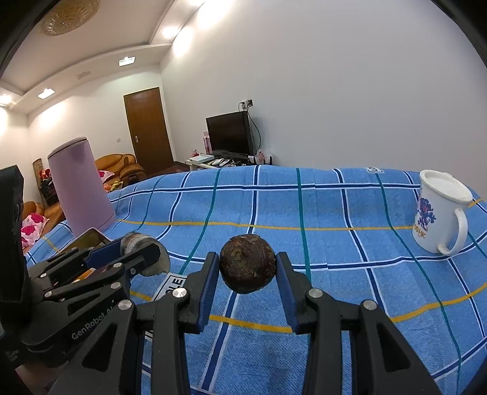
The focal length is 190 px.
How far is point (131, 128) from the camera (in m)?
3.34
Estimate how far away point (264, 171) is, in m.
0.34
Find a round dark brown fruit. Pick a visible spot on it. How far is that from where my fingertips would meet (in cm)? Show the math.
Where the fingertips would meet: at (247, 260), depth ≈ 12.9 cm
Round dark brown fruit: at (247, 263), depth ≈ 11.2 cm
Forward = object depth - fingertip depth = 11.2 - 12.9 = -1.7 cm
Right of the fingertips ≈ 0.0 cm
Down from the fingertips ≈ -0.3 cm
Straight-line distance = √(forward² + right² + down²) = √((-1.7)² + 0.0² + (-0.3)²) = 1.7 cm
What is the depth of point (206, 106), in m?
2.24
